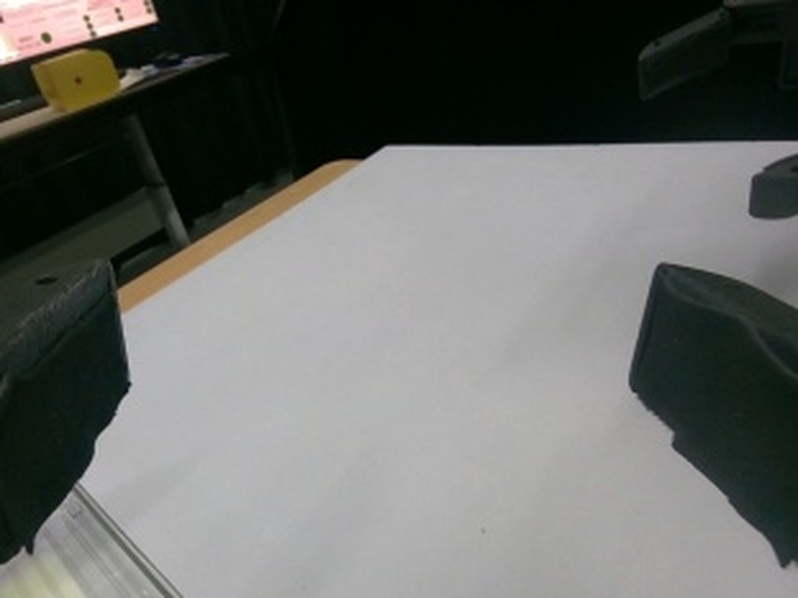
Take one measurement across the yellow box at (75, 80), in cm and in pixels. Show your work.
Real span ≈ 16.6 cm
Opposite edges: (42, 91), (113, 68)
Apparent span = √((113 − 42)² + (91 − 68)²) = 75 px
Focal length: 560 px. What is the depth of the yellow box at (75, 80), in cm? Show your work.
Distance from the camera = focal length × real span ÷ apparent span = 560 × 16.6 ÷ 75 = 123.9 cm
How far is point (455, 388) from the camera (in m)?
0.301
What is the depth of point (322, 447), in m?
0.287
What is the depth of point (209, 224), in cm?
245.8
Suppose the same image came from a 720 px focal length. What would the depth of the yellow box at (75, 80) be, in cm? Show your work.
Distance from the camera = focal length × real span ÷ apparent span = 720 × 16.6 ÷ 75 = 159.4 cm
